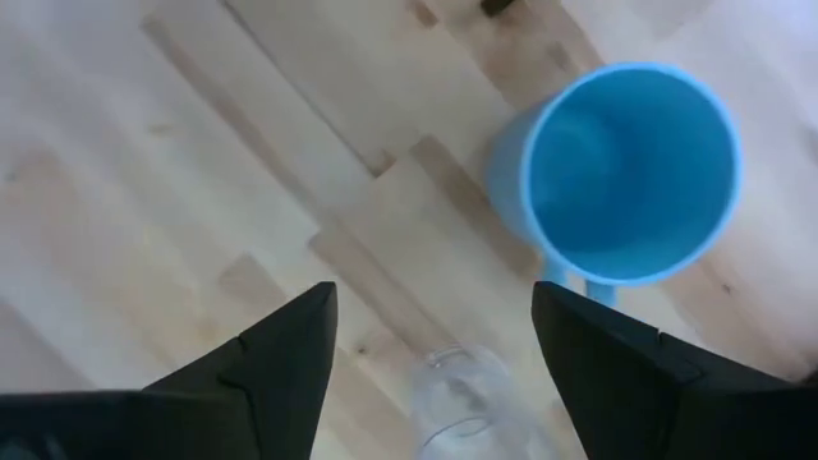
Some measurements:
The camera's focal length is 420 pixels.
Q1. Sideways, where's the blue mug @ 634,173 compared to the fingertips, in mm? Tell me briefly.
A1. 114 millimeters to the right or so.

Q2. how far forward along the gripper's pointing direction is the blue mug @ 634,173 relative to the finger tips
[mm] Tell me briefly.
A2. Around 126 millimeters forward.

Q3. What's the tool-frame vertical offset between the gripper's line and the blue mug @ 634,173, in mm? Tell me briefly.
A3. Estimate: 4 millimeters up.

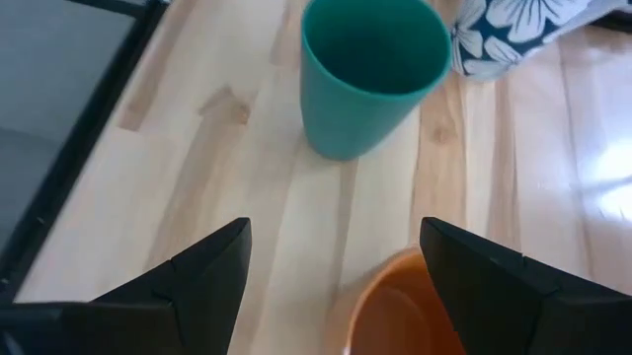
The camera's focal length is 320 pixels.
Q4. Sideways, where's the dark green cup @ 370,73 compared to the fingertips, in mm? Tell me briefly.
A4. 27 millimeters to the right or so.

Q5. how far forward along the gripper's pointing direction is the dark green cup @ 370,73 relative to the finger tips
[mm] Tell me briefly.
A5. Around 130 millimeters forward.

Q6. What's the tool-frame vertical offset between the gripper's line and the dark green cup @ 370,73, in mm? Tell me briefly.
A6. Estimate: 44 millimeters up.

